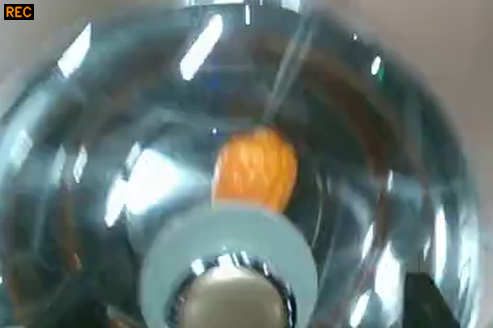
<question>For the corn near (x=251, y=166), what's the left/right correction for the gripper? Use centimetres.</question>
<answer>left: 1.2</answer>
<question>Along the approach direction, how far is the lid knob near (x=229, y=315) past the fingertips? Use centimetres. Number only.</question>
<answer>1.2</answer>
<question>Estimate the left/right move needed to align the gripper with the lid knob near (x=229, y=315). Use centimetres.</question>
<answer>left: 1.1</answer>
